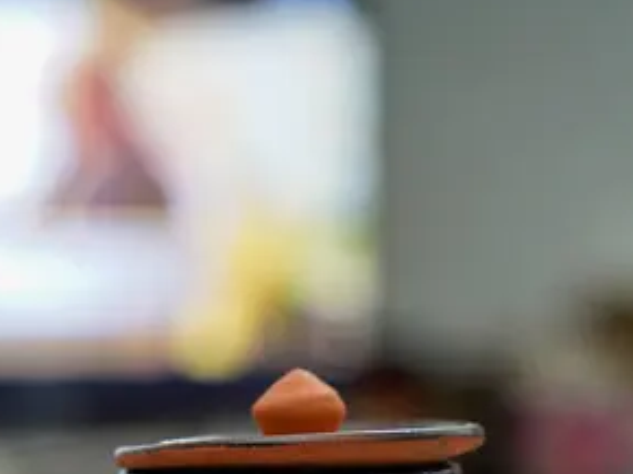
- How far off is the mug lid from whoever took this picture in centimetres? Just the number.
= 64.3
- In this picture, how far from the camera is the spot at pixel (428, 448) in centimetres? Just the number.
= 65.5
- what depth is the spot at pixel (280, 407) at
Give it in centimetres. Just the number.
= 67.4
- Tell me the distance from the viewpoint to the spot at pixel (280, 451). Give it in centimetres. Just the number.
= 64.1
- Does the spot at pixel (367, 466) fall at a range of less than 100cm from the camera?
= Yes.
